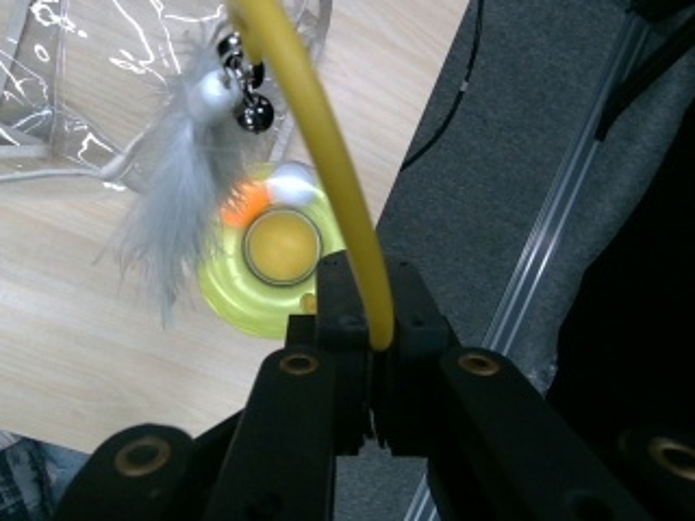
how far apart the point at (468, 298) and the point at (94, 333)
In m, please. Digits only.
1.00

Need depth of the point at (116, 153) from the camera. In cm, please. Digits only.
41

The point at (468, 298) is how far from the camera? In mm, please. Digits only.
1259

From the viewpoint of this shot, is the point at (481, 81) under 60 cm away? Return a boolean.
False

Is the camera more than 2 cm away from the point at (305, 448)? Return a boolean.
True

